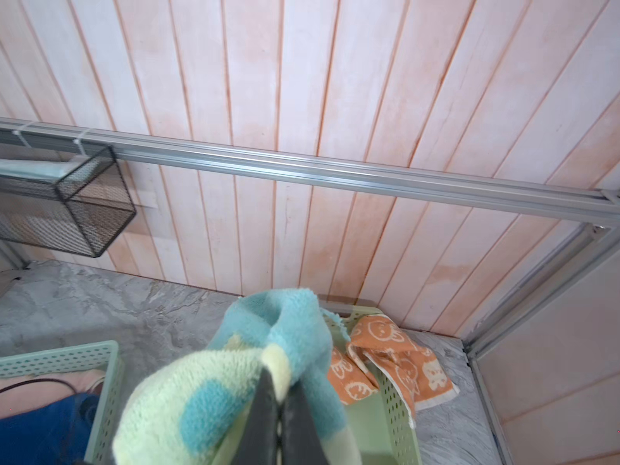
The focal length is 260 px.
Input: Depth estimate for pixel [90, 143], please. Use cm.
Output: About 36.5cm.
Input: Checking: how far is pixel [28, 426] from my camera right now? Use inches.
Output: About 15.0in.
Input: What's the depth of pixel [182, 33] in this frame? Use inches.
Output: About 12.7in.
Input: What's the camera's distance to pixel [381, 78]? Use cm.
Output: About 34.3cm.
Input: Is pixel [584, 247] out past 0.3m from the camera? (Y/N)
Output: Y.
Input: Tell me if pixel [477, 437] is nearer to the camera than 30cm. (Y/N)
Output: N.
